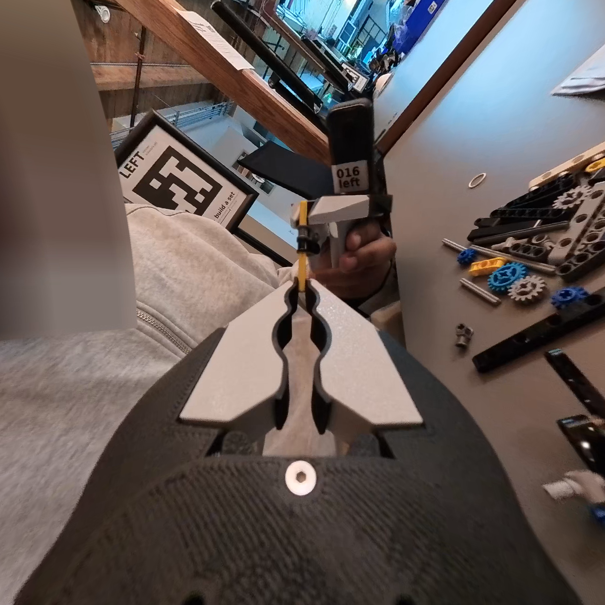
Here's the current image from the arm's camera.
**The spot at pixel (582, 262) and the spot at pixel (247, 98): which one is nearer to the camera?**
spot at pixel (582, 262)

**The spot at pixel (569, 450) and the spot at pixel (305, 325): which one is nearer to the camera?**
spot at pixel (569, 450)

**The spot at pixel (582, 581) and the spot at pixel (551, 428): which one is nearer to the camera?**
spot at pixel (582, 581)

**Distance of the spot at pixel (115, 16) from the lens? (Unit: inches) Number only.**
106.3

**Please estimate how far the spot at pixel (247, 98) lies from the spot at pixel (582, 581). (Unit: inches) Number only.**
82.5

